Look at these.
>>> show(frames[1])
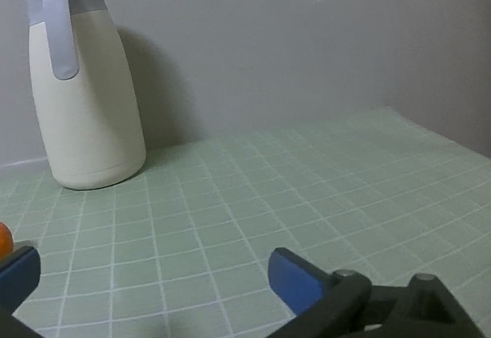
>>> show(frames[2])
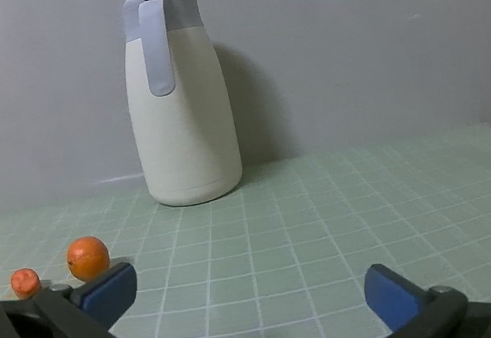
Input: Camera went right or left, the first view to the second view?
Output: left
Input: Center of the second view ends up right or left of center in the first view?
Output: left
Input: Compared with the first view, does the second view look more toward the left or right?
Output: left
